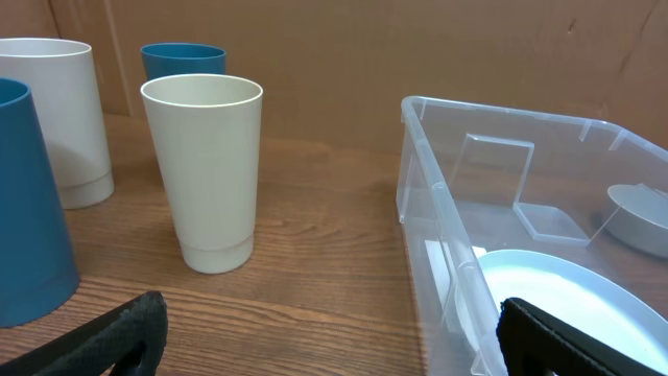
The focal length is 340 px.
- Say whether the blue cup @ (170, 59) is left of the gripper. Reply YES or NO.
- YES.
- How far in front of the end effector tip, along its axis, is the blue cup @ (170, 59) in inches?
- 11.6 inches.
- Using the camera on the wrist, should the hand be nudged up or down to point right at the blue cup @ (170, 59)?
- Up.
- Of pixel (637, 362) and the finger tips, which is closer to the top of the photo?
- The finger tips.
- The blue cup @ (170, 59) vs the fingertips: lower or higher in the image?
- Higher.
